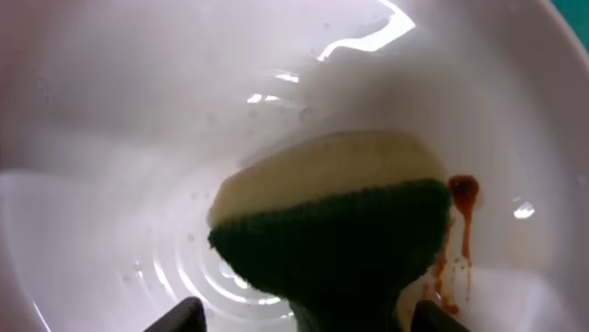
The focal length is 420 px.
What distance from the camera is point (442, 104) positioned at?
108mm

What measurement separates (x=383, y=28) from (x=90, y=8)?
7.7 centimetres

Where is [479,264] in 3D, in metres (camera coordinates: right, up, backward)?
(0.052, -0.028, -0.114)

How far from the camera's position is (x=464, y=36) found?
103 mm

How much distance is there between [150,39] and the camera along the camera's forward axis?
0.114m

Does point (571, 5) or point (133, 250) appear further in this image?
point (133, 250)

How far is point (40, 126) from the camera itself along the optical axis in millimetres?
124

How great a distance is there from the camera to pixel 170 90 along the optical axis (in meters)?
0.118

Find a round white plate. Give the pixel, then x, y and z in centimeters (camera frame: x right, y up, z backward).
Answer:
(131, 94), at (-4.6, 2.0, -11.9)

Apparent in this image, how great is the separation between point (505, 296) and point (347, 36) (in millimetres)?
84

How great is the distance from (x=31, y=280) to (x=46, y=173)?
35 millimetres

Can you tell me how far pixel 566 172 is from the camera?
0.106 meters

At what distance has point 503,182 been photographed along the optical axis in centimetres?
10.9

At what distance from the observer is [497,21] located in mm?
101

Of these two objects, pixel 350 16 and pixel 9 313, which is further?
pixel 9 313

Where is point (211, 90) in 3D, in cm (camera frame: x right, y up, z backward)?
(-2.3, 2.1, -11.7)

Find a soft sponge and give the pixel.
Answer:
(329, 236)

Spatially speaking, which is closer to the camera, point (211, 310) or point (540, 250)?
point (540, 250)
